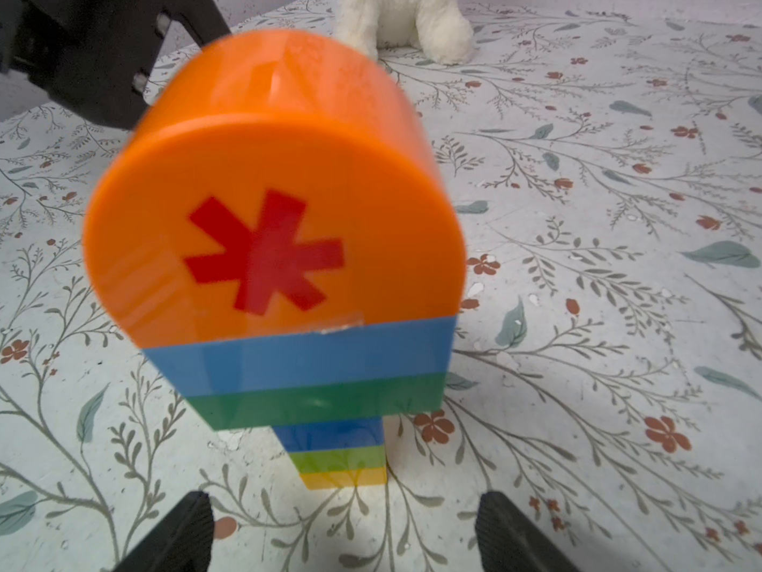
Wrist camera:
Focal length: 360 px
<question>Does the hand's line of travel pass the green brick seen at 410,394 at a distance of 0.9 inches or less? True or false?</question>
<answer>false</answer>
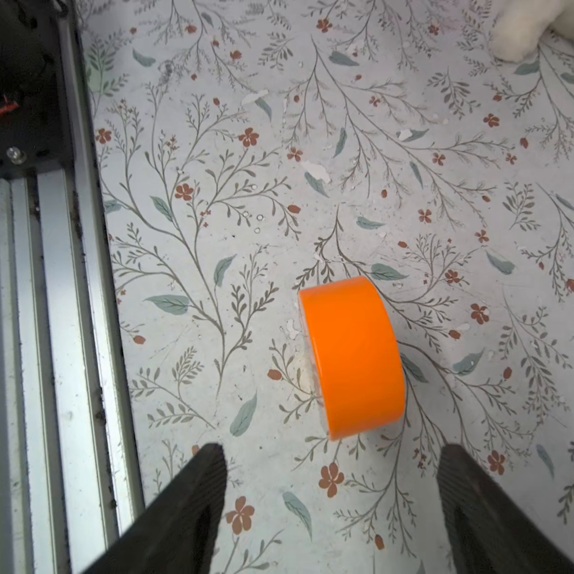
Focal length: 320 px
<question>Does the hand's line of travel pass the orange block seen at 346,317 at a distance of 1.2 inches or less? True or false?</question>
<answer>true</answer>
